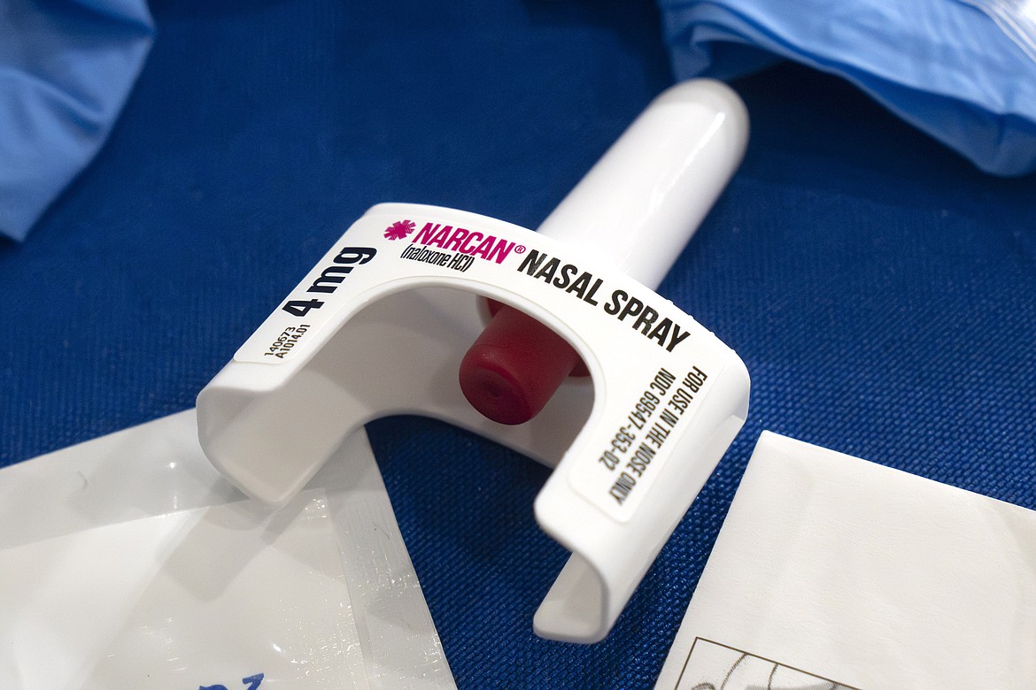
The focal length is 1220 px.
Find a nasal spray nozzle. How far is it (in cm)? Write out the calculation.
Pixel: (521, 353)
Edge pixels: (202, 435), (687, 316)
Size in the image = √((687 − 202)² + (435 − 316)²) = 499 px
Real size ≈ 4.4 cm
Distance from the camera = focal length × real size / size in the image = 1220 × 4.4 / 499 = 10.8 cm
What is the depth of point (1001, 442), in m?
0.121
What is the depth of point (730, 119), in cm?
13.2
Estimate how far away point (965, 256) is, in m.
0.135
